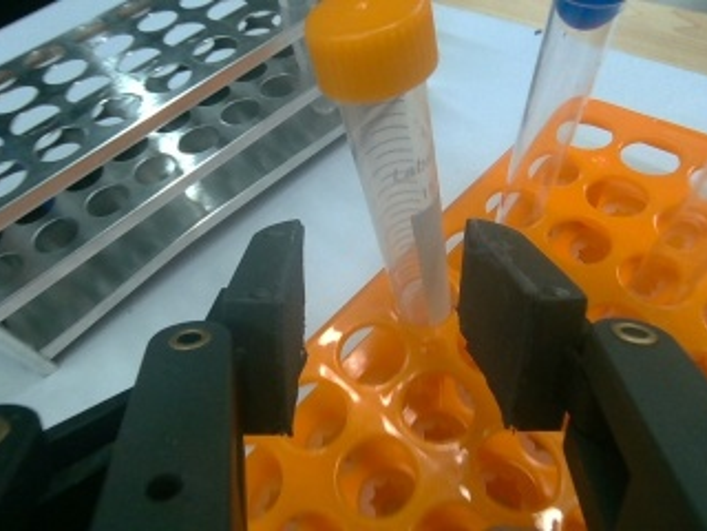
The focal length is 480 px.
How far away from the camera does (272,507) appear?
11.0 cm

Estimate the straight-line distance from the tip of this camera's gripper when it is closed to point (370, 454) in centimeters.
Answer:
4.0

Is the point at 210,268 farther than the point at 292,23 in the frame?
Yes

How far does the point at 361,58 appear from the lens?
73 millimetres

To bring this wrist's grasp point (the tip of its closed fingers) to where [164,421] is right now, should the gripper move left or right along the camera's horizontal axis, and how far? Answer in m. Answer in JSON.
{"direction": "left", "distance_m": 0.030}

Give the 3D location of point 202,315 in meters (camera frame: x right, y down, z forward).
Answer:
(-0.065, 0.021, 0.206)

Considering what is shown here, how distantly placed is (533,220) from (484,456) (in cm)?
7.4

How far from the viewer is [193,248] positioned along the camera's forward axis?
228 mm

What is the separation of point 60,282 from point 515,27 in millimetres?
294

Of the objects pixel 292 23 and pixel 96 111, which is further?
pixel 292 23

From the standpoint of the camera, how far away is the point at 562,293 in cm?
7.3

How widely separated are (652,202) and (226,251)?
0.17 metres

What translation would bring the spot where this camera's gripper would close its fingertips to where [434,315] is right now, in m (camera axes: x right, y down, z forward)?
(0.014, 0.007, 0.019)

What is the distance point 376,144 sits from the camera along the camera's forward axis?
88mm

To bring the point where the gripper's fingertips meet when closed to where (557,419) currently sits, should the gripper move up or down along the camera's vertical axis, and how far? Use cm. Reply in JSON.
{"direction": "down", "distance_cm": 1.9}

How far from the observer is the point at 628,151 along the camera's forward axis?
170 millimetres

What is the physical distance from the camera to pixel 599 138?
177 millimetres

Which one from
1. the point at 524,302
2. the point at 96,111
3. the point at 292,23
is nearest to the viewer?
the point at 524,302

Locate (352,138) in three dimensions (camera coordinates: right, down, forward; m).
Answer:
(0.000, -0.024, 0.090)

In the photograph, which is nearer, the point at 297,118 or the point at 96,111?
the point at 96,111

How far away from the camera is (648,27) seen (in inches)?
12.62

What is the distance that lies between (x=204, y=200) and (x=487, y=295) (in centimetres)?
16.1

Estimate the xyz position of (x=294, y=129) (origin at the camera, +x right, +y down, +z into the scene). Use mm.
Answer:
(-29, -66, 234)

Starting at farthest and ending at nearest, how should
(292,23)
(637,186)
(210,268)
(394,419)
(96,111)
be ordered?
1. (210,268)
2. (292,23)
3. (96,111)
4. (637,186)
5. (394,419)

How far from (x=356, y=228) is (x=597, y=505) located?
0.17 meters

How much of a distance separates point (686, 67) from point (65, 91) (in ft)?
1.10

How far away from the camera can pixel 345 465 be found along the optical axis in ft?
0.38
